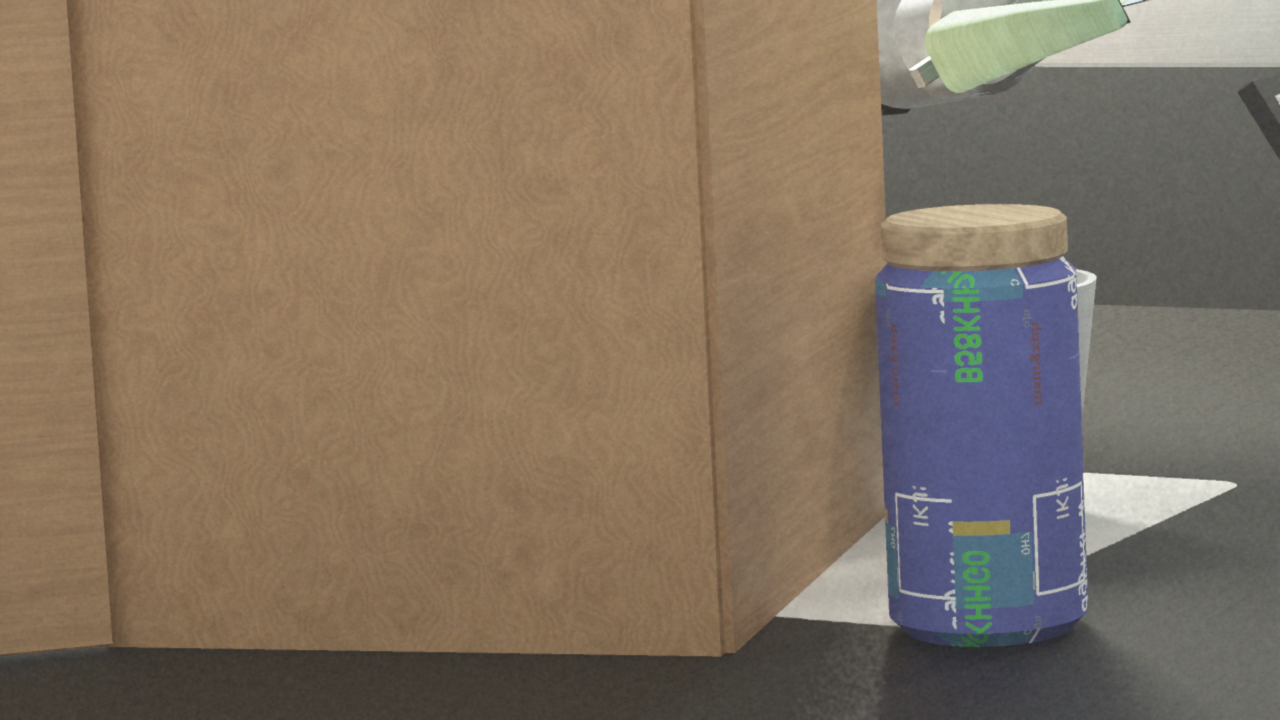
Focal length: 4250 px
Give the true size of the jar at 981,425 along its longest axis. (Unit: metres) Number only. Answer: 0.15
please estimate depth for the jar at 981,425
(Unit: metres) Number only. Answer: 1.43
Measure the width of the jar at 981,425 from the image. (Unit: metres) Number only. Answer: 0.07
